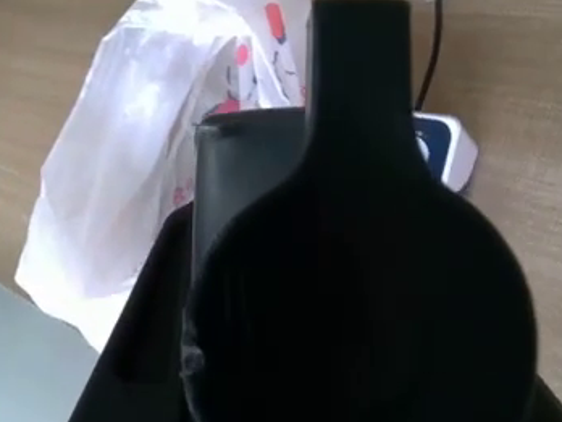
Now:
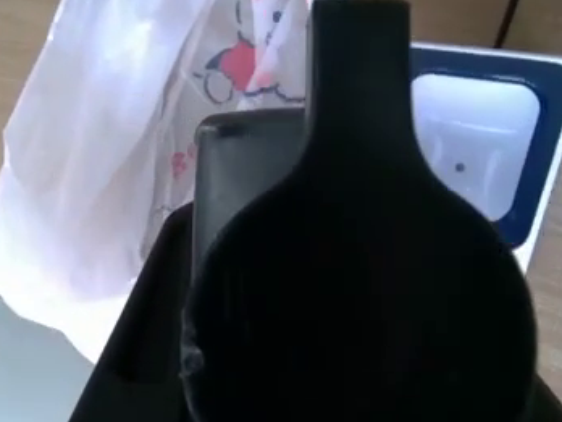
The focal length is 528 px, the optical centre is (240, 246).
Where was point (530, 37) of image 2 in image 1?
[445, 97]
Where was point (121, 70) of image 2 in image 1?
[136, 121]
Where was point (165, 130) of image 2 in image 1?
[169, 169]
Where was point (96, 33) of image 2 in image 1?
[116, 92]
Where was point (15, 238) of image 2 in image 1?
[46, 253]
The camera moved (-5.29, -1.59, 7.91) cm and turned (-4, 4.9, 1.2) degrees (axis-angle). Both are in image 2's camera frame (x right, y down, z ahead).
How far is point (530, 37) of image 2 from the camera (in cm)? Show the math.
Same point in image 1: (445, 97)
Lens distortion: small
With the camera's turn undone = (445, 97) rotated by (4, -4.9, -1.2) degrees = (395, 57)
Parallax in x = 395 - 530 = -135 px
Pixels from centre = 395 - 240 = 155 px
Depth = (focal length · move right - pixels from centre · move ahead) / parallax = (528 · (-5.29) - 155 · 7.91) / (-135) = (-2793.12 - 1226.05) / (-135) = -4019.17 / (-135) = 29.8 cm
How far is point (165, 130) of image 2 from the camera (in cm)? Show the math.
Same point in image 1: (169, 169)
Lens distortion: small
With the camera's turn undone = (169, 169) rotated by (4, -4.9, -1.2) degrees = (119, 131)
Parallax in x = 119 - 165 = -46 px
Pixels from centre = 119 - 240 = -121 px
Depth = (focal length · move right - pixels from centre · move ahead) / parallax = (528 · (-5.29) - (-121) · 7.91) / (-46) = (-2793.12 - (-957.11)) / (-46) = -1836.01 / (-46) = 39.9 cm
